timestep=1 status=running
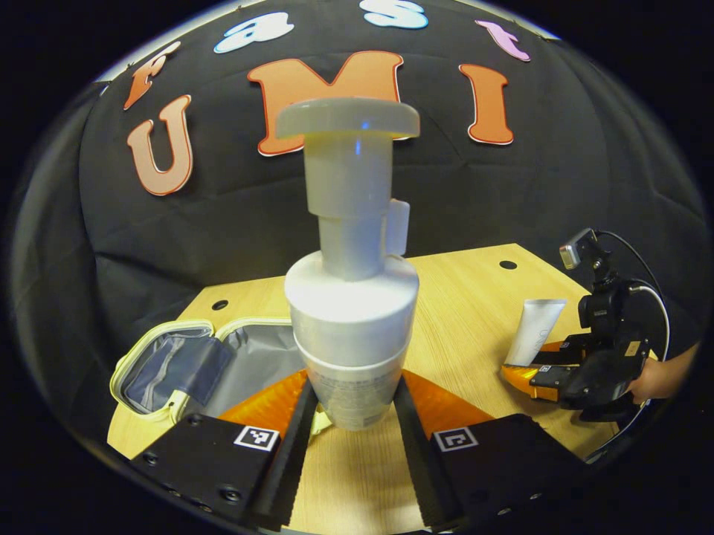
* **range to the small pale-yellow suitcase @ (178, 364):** 13 in
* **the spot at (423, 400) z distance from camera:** 4 in
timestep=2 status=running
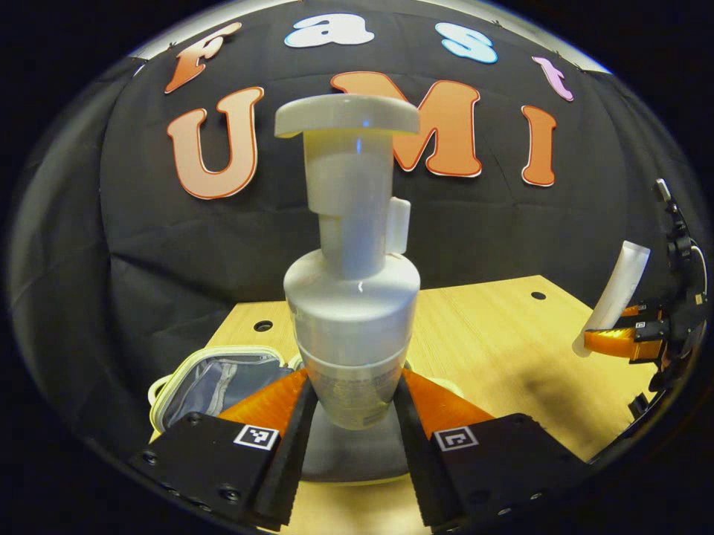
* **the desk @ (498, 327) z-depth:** 21 in
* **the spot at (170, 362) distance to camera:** 22 in
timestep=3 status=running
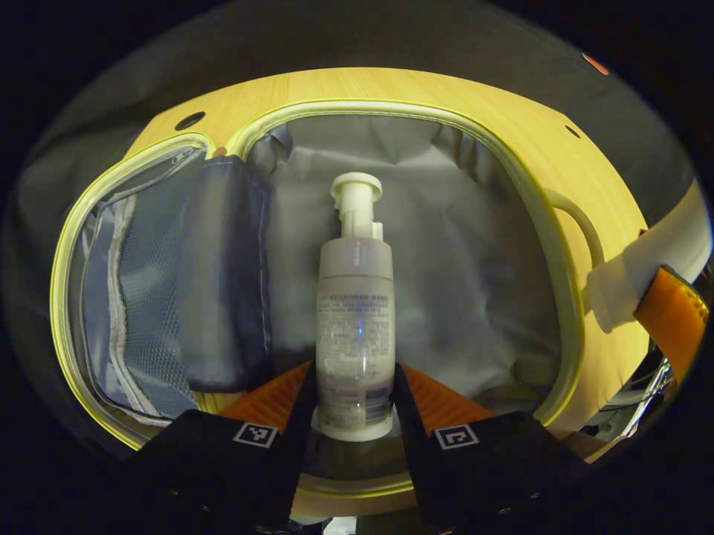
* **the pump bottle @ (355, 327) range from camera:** 4 in
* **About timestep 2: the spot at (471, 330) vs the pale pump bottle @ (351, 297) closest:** the pale pump bottle @ (351, 297)
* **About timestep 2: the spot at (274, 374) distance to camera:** 14 in
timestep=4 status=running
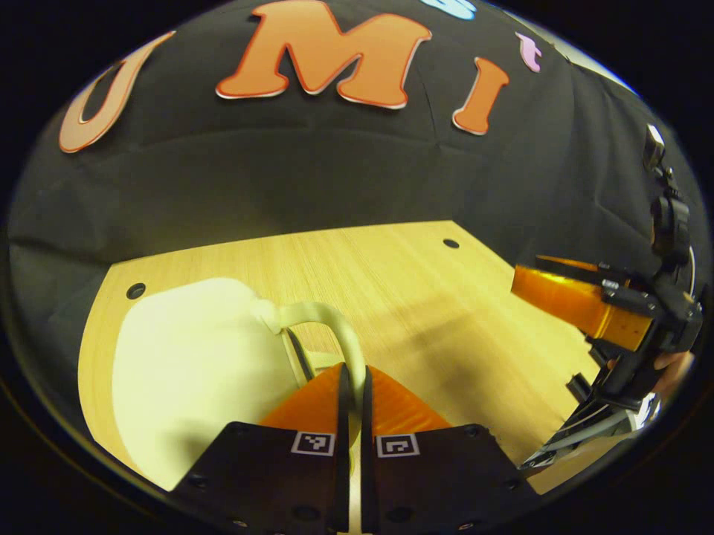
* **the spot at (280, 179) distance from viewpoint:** 17 in
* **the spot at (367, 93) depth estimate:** 13 in
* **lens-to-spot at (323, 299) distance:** 16 in
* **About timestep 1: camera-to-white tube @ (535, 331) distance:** 9 in
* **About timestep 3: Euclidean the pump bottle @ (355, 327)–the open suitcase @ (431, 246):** 5 in
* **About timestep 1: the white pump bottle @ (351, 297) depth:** 3 in
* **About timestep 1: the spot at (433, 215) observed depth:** 25 in
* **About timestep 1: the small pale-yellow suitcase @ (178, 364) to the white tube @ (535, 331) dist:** 23 in
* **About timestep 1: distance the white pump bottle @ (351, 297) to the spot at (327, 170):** 2 in
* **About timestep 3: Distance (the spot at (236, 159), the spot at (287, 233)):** 3 in
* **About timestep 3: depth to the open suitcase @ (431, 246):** 7 in
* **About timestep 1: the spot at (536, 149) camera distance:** 19 in
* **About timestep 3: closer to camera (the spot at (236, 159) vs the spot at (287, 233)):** the spot at (236, 159)
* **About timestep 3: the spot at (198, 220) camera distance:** 4 in
